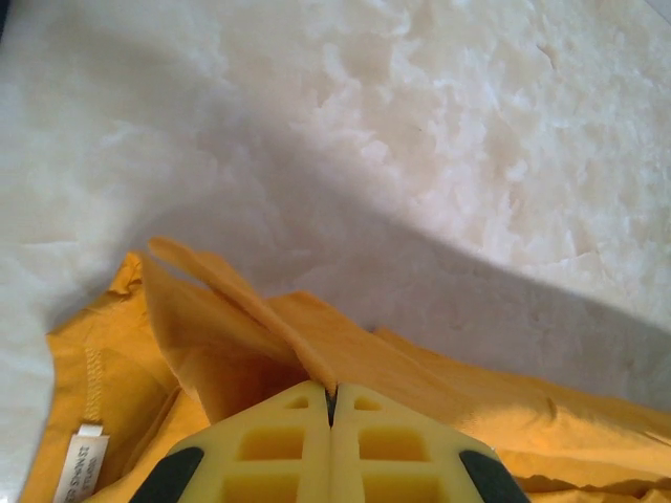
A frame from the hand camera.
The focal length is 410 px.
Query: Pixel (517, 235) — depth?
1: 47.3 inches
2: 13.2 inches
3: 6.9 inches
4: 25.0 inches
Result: 2
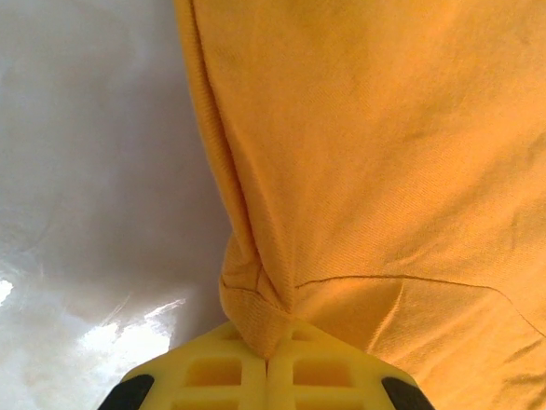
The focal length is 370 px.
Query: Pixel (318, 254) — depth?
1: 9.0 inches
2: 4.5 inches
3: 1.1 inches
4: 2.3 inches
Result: 2
